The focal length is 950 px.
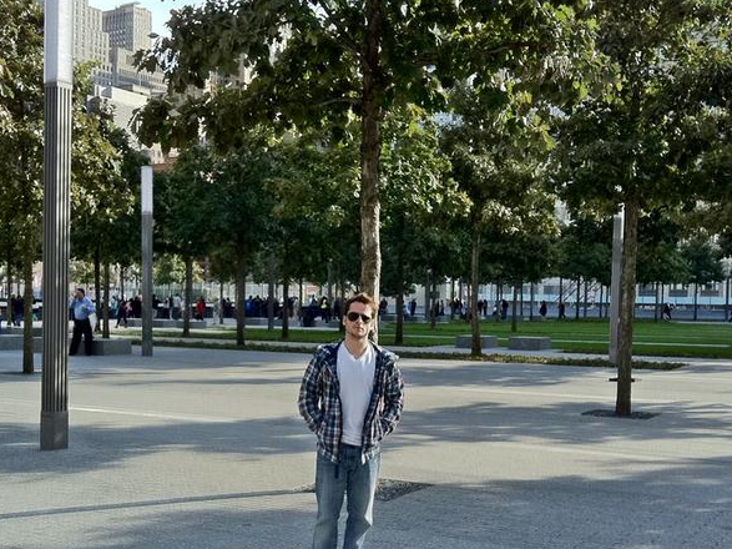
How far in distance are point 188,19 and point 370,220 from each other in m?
2.30

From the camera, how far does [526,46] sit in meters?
8.44

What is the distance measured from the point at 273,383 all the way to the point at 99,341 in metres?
8.10

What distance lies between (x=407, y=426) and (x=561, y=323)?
4328 centimetres

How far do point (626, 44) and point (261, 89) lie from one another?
5789mm

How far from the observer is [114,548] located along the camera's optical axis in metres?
5.90

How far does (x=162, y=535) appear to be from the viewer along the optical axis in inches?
244

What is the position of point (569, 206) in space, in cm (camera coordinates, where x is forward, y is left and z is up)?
(1370, -293, 98)

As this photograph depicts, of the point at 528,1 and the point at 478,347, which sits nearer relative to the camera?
the point at 528,1

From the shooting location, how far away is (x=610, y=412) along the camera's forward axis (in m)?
13.0

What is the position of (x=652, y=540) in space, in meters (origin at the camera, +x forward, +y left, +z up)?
(6.22, -1.89, -1.75)

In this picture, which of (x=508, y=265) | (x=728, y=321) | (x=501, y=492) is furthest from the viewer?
(x=728, y=321)

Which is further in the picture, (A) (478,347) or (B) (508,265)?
(B) (508,265)

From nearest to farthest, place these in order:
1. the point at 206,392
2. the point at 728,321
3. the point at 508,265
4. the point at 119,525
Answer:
the point at 119,525 → the point at 206,392 → the point at 508,265 → the point at 728,321

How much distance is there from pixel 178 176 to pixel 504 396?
17.2m

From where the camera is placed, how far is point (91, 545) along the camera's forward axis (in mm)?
5947

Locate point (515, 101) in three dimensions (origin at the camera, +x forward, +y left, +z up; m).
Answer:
(9.23, -1.45, 1.68)

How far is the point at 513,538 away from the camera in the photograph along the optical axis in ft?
20.4

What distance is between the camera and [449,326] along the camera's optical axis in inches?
1884

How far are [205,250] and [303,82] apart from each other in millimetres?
20143

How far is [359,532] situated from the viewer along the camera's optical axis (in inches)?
199

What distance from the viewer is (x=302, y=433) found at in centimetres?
1087

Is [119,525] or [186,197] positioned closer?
[119,525]
